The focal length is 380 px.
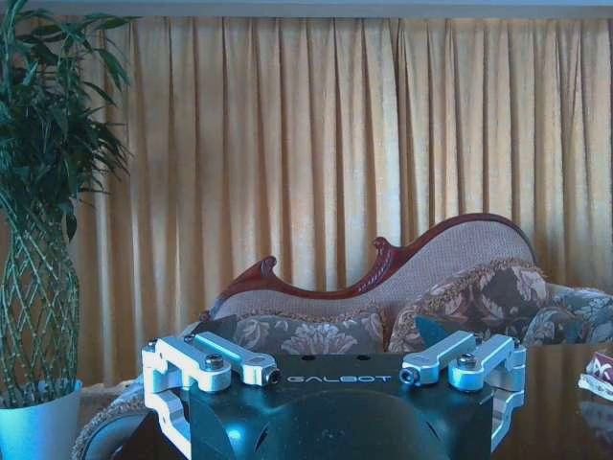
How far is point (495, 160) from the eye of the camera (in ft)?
8.186

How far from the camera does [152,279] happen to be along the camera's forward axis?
2.352 meters

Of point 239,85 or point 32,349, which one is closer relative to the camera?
point 32,349

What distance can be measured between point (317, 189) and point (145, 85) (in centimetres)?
124.3

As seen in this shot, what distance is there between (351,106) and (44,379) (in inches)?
86.63

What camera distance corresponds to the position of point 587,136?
2529 mm

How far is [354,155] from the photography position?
240.0cm

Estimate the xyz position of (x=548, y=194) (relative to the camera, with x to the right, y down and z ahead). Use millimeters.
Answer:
(1609, -271, 2515)

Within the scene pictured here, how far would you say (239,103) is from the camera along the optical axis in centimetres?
236.0

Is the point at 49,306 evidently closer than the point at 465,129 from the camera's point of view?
Yes

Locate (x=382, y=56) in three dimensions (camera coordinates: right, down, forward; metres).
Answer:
(0.471, -1.136, 2.391)

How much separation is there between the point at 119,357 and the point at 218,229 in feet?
3.313

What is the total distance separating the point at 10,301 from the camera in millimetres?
1598

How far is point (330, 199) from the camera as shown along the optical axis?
2405mm

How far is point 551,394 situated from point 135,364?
2.280 meters

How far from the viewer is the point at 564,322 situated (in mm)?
1346

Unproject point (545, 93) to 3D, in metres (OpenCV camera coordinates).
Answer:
(1.583, -0.943, 2.504)

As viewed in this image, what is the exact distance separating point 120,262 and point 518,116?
2743 mm

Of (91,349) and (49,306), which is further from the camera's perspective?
(91,349)

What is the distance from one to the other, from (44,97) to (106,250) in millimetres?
992

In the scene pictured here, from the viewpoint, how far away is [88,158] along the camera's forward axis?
181.5 cm
